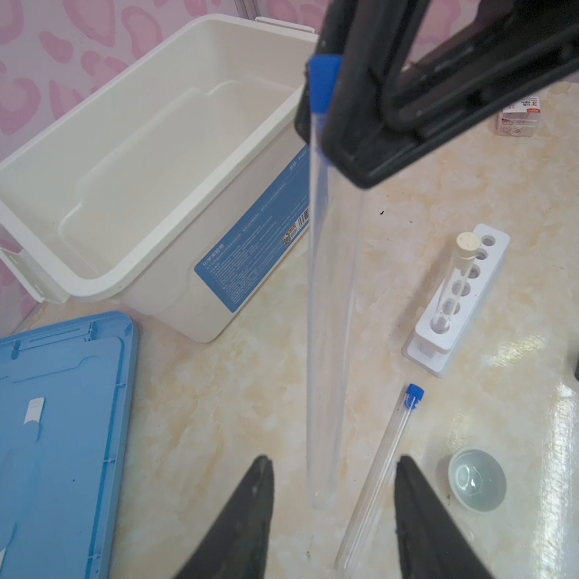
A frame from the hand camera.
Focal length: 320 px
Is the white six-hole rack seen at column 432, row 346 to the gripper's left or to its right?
Right.
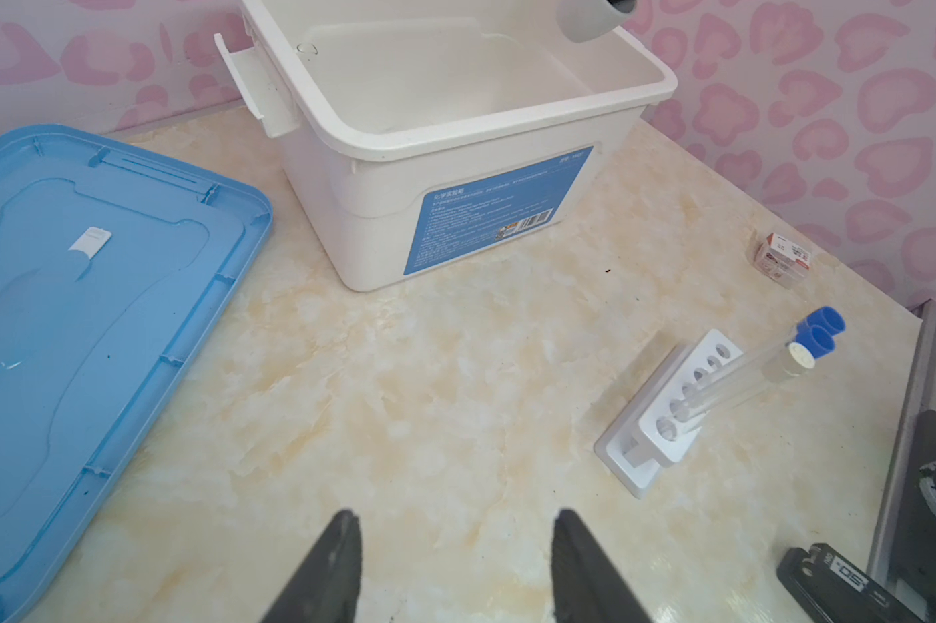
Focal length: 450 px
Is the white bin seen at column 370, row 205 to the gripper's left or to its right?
Left.
